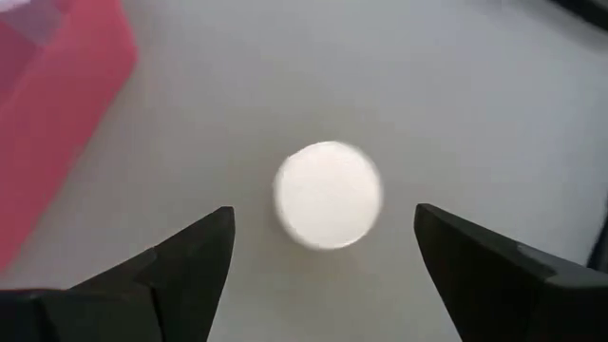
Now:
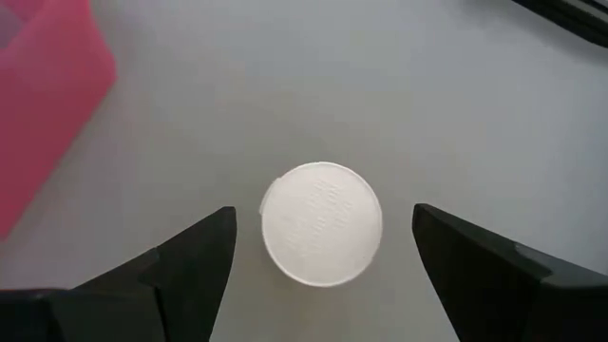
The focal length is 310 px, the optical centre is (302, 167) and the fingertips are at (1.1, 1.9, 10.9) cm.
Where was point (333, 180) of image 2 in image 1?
[343, 158]
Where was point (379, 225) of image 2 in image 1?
[380, 202]
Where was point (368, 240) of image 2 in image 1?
[370, 214]
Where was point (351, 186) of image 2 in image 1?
[359, 165]
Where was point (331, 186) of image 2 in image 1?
[340, 165]
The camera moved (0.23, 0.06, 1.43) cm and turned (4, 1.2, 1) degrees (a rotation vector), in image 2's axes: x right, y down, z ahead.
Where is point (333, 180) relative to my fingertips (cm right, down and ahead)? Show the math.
In image 1: (343, 158)
Lens distortion: small
Without the rotation = (343, 158) rotated by (-4, -1.2, -1) degrees = (336, 179)
Shift in x = 336 - 333 = 3 px, too small to triangulate
Depth by eye ≈ 12.2 cm
Right of the camera = (x - centre x) · depth / focal length = (333 - 302) · 12.2 / 310 = 1.2 cm
Down from the camera = (y - centre y) · depth / focal length = (180 - 167) · 12.2 / 310 = 0.5 cm
From the fingertips = (right, down, depth) - fingertips = (1.2, 0.5, 12.2) - (1.1, 1.9, 10.9) = (0.1, -1.4, 1.3) cm
Between the fingers? no
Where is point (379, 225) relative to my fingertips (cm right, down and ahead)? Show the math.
In image 1: (380, 202)
Lens distortion: small
Without the rotation = (380, 202) rotated by (-4, -1.2, -1) degrees = (375, 223)
Shift in x = 375 - 379 = -4 px, too small to triangulate
Depth by eye ≈ 12.0 cm
Right of the camera = (x - centre x) · depth / focal length = (379 - 302) · 12.0 / 310 = 3.0 cm
Down from the camera = (y - centre y) · depth / focal length = (225 - 167) · 12.0 / 310 = 2.2 cm
From the fingertips = (right, down, depth) - fingertips = (3.0, 2.2, 12.0) - (1.1, 1.9, 10.9) = (1.9, 0.3, 1.1) cm
Between the fingers? maybe
